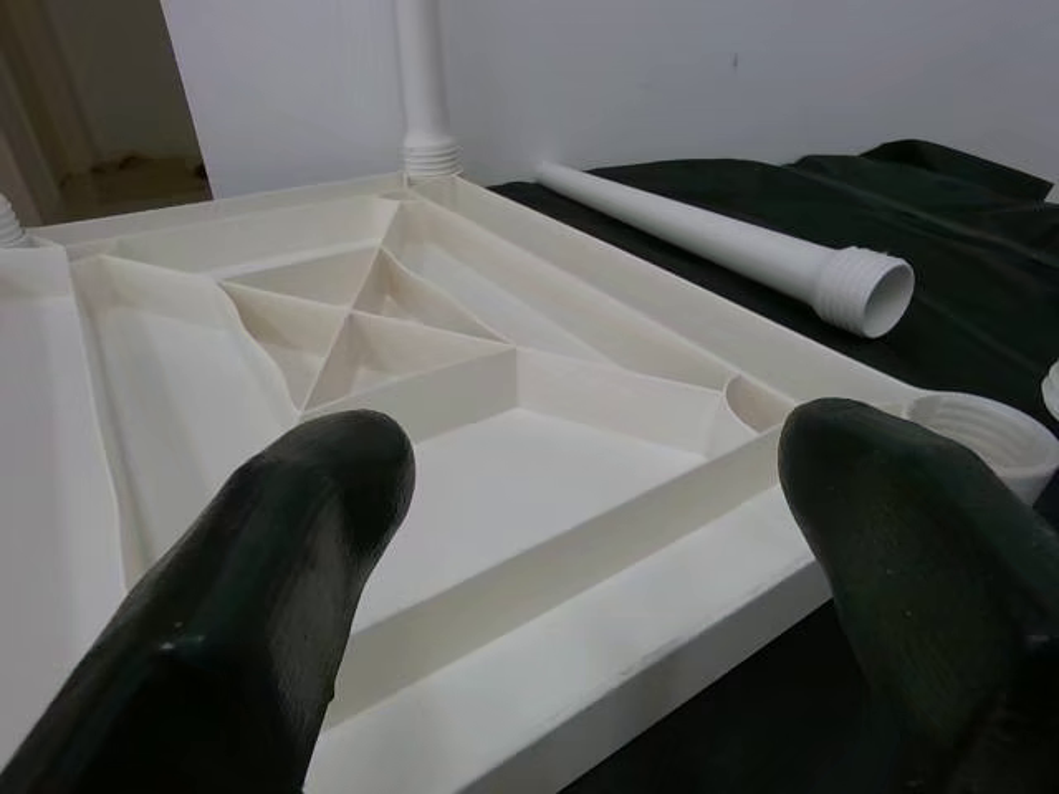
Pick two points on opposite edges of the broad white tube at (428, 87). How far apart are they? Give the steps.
Actual span ≈ 3.5 cm
Opposite edges: (402, 89), (445, 87)
Span in the image = √((445 − 402)² + (89 − 87)²) = 43 px
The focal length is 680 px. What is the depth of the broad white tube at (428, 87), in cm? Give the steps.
Distance from the camera = focal length × actual span ÷ span in the image = 680 × 3.5 ÷ 43 = 55.3 cm
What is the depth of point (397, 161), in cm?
60.4
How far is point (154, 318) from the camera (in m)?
0.380
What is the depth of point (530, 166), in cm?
64.5
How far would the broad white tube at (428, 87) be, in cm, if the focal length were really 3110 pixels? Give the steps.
Distance from the camera = focal length × actual span ÷ span in the image = 3110 × 3.5 ÷ 43 = 253.1 cm
